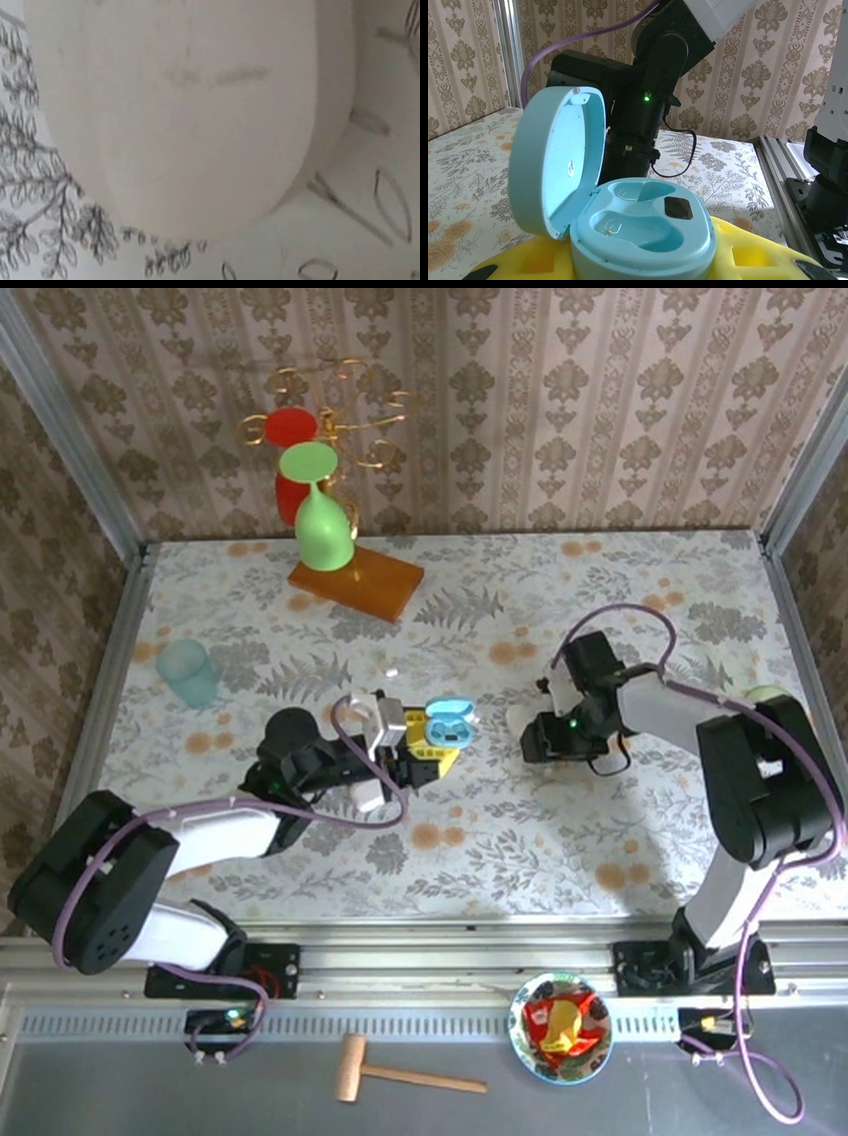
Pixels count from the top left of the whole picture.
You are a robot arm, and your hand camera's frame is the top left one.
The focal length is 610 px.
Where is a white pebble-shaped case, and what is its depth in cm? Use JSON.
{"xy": [184, 9], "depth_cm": 6.8}
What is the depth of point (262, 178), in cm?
7.1
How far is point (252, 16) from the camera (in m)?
0.07
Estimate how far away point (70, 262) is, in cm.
11.9
